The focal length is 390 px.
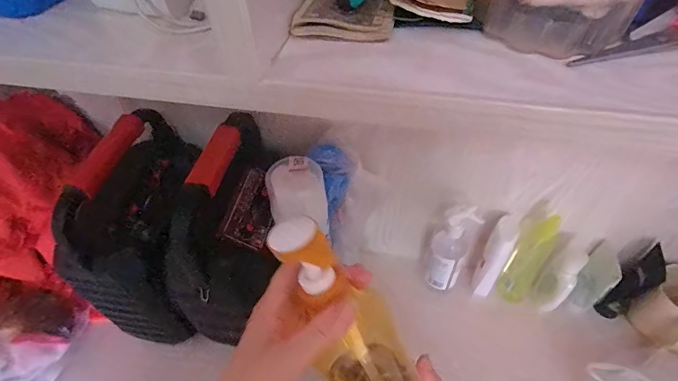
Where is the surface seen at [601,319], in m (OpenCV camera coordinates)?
(0.418, 0.205, 0.613)

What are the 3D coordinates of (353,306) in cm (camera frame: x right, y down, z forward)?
(0.9, 7.7, 25.6)

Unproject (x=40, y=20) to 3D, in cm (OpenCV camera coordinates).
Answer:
(-18.5, -10.5, 23.9)

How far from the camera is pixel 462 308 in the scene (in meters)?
0.69

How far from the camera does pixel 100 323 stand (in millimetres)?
673

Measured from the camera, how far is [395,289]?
2.451 ft

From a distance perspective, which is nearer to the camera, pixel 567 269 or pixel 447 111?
pixel 447 111

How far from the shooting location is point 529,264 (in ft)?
1.96

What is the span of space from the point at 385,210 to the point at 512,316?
28.5 cm

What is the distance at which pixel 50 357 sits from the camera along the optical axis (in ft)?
1.86

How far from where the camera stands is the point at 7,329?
0.56 m

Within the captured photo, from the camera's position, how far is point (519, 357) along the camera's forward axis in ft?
2.04

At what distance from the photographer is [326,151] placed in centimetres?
50.7

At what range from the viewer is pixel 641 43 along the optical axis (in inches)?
7.32

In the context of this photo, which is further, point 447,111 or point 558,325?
point 558,325

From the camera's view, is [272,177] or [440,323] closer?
[272,177]

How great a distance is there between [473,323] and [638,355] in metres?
0.23

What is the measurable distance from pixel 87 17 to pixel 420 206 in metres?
0.48

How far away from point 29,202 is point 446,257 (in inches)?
23.54

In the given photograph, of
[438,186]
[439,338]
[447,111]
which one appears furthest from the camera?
[439,338]

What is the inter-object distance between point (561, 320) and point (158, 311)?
2.048 feet

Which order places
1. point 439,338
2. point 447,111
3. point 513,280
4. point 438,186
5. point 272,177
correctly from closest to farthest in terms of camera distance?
point 447,111 → point 272,177 → point 438,186 → point 513,280 → point 439,338

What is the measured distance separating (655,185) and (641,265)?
15.8cm
